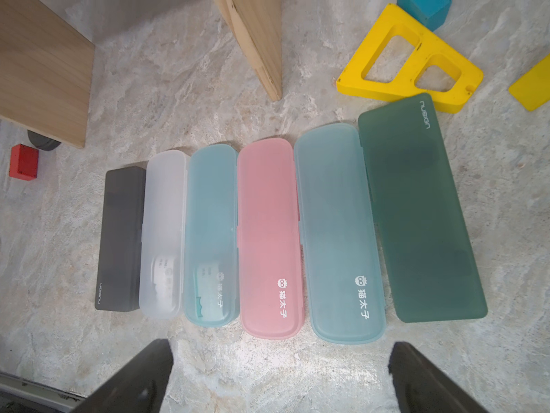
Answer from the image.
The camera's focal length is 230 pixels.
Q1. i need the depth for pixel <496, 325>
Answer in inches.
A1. 7.8

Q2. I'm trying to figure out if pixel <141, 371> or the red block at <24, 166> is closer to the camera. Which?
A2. pixel <141, 371>

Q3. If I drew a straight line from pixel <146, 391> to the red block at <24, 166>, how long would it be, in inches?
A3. 24.3

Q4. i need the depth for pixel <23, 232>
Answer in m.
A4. 0.477

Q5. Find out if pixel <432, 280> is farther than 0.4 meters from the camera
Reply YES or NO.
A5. NO

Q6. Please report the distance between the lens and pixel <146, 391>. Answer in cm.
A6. 7.5

